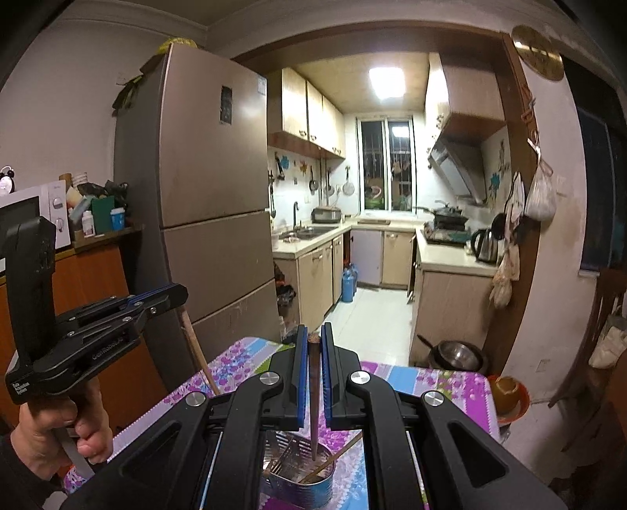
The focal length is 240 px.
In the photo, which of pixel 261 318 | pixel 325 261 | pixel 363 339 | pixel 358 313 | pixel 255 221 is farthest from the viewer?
pixel 358 313

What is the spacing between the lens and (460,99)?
90.6cm

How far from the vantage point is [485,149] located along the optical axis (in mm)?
1329

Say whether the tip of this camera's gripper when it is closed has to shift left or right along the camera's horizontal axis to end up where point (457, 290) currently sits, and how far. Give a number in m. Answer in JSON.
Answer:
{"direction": "right", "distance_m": 0.843}

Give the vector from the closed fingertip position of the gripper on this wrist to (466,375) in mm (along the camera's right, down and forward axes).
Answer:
(411, 253, 373)

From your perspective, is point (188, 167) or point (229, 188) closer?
point (188, 167)

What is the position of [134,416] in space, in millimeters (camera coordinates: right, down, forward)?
(-792, 664, 701)

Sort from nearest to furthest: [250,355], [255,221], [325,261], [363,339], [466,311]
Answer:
1. [250,355]
2. [255,221]
3. [466,311]
4. [363,339]
5. [325,261]

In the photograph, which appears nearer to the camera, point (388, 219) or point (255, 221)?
point (255, 221)

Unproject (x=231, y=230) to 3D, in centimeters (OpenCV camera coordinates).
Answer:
(-31.6, -14.4, 90.9)

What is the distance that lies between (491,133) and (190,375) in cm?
222.6

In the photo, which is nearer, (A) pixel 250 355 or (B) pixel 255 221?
(A) pixel 250 355

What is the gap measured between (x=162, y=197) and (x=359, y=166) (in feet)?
9.581

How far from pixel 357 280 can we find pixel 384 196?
122.0cm

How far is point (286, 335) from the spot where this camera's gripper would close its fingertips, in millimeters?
1517

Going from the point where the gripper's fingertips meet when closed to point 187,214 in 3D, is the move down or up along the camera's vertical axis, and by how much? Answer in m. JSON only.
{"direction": "up", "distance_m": 0.212}

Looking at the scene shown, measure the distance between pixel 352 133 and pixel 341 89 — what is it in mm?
889

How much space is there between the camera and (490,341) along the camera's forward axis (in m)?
1.149

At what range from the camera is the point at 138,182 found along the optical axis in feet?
2.274

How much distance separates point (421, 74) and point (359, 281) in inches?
97.01

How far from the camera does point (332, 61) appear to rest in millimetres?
1437

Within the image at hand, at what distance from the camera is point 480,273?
113.7 centimetres

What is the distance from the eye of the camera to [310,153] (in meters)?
2.560

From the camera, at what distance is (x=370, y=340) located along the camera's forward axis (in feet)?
6.213

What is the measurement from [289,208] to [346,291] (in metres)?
1.097

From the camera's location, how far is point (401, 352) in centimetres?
170.2

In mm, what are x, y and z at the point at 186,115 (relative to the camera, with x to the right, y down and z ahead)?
(-422, -509, 611)
